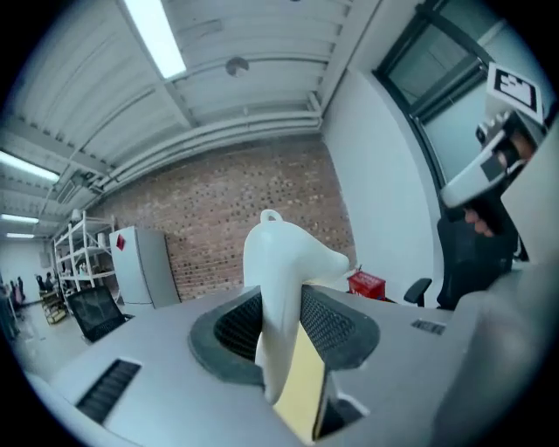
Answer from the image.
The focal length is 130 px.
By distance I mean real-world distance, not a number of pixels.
pixel (404, 195) / pixel (294, 201) distance - 1.20 m
pixel (387, 261) camera range - 1.17 m
range to pixel (261, 134) - 1.58 m
Euclidean distance pixel (181, 252) to pixel (261, 134) - 1.91 m
which farther pixel (404, 195) or pixel (181, 252) - Pixel (181, 252)
pixel (387, 261) → pixel (244, 127) length - 2.24 m
